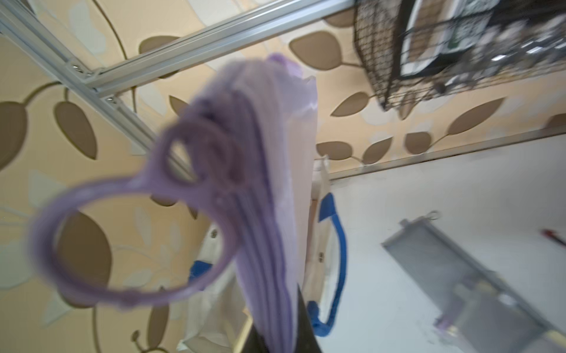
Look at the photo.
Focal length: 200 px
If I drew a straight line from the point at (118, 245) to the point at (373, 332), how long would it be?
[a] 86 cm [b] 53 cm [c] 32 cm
[b]
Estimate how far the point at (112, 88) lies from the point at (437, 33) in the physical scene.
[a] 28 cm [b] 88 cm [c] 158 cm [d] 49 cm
[d]
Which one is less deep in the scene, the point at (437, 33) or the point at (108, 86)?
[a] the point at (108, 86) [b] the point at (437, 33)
[b]
